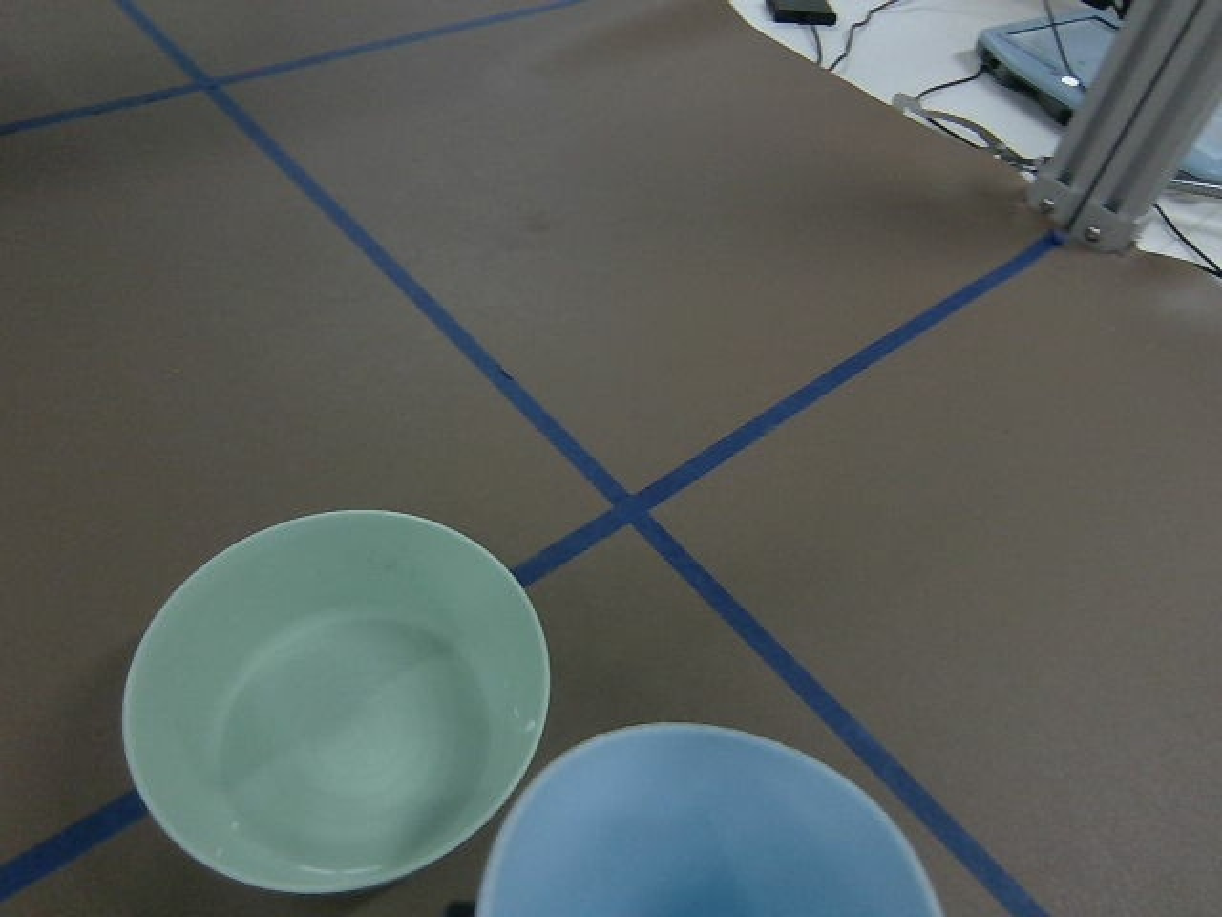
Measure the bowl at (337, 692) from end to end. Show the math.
True span ≈ 11.5 cm
Endpoints: (277, 525), (395, 877)
Span in the image = √((395 − 277)² + (877 − 525)²) = 371 px
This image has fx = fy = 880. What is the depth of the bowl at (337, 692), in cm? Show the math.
Distance = focal length × true span / span in the image = 880 × 11.5 / 371 = 27.3 cm
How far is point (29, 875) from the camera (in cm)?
25.3
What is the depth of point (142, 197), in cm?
46.7
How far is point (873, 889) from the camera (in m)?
0.160
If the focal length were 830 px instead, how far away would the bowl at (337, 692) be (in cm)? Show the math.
Distance = focal length × true span / span in the image = 830 × 11.5 / 371 = 25.7 cm
